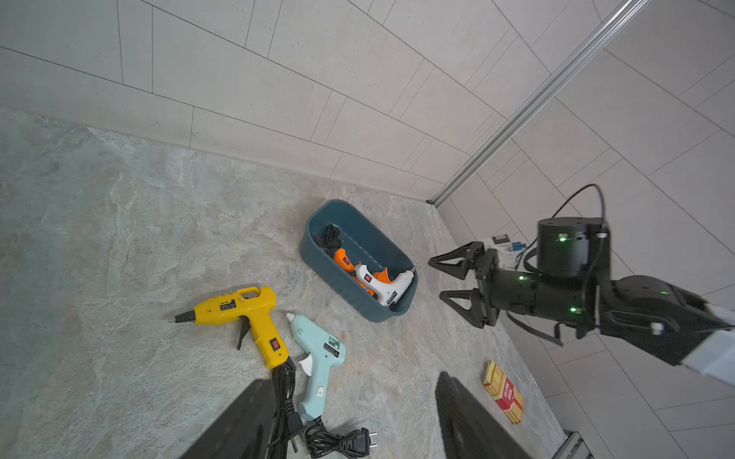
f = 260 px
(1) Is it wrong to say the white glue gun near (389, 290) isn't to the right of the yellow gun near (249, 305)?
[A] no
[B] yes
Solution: B
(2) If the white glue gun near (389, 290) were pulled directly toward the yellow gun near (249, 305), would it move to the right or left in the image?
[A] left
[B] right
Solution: A
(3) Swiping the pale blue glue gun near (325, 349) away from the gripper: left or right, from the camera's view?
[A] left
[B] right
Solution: A
